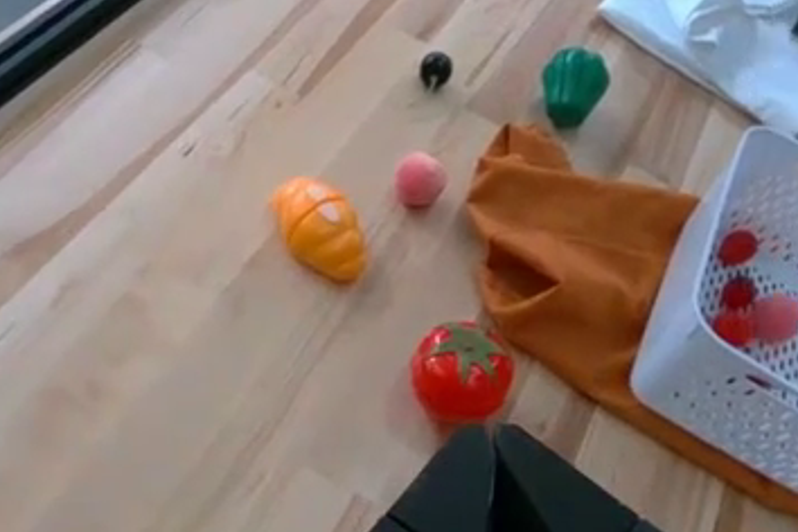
When the green pepper seen at (x=573, y=77) is dragged toward the photo's centre, which side of it leads, right or left?
A: left
B: right
Answer:
A: left
With y measured downward from the top of the image, whose center has the higher y number, the dark ball or the tomato seen at (x=463, y=366)?
A: the tomato
B: the dark ball
Answer:
A: the tomato
Suppose the robot spins its wrist half a turn around the camera's viewing axis. Would the dark ball then appear right or left of the green pepper seen at (x=573, y=77)?
A: right
B: left
Answer:
A: right
